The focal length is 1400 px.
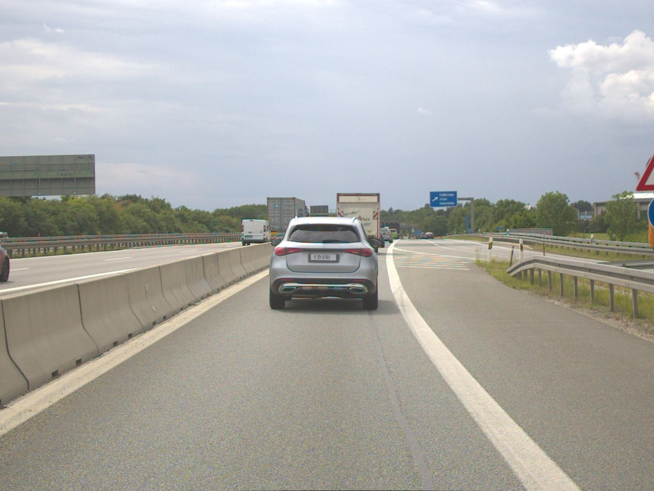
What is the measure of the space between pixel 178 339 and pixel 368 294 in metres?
5.72

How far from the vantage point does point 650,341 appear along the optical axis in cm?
1809

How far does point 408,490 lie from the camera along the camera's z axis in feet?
25.8

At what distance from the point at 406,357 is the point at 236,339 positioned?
308 centimetres

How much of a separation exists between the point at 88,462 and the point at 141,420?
185 centimetres

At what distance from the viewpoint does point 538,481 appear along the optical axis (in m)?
8.26

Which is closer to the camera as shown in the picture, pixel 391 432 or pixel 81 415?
pixel 391 432

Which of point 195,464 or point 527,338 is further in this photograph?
point 527,338

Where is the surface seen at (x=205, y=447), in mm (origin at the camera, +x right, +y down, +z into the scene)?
(-821, 1350, 9458)

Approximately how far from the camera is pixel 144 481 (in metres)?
8.28

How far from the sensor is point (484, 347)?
17074 mm

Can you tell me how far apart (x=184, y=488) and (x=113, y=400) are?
4.02m

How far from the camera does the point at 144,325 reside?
18849mm

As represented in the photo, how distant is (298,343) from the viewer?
57.4 feet

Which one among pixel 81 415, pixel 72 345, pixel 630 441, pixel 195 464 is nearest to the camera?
pixel 195 464

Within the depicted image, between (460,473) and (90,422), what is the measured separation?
10.6ft

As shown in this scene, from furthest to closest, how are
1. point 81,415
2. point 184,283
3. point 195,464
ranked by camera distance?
point 184,283, point 81,415, point 195,464

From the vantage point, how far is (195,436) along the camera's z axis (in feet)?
32.7

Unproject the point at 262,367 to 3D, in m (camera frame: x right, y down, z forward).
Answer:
(-0.67, 1.26, 14.58)

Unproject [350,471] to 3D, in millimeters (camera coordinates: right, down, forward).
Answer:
(146, 1363, 8504)

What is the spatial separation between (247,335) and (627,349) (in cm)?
514

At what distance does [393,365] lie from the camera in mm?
14956

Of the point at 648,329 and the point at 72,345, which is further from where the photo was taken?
the point at 648,329
